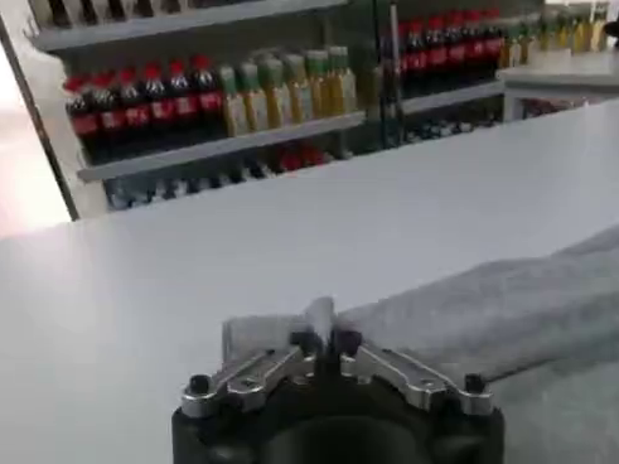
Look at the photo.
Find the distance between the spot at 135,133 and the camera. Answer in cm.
120.8 cm.
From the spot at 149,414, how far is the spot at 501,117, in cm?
168.3 cm.
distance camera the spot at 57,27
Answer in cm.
108.6 cm.
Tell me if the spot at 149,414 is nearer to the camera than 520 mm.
Yes.
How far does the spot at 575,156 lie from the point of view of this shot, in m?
0.477 m.
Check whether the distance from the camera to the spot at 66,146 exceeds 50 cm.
Yes.
